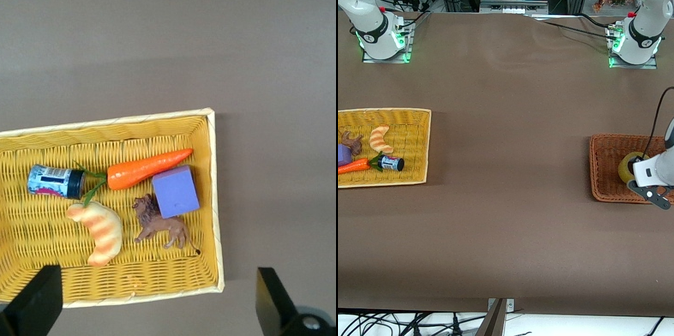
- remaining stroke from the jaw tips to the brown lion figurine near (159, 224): 14.1in.
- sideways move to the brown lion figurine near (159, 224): Left by 1.0in.
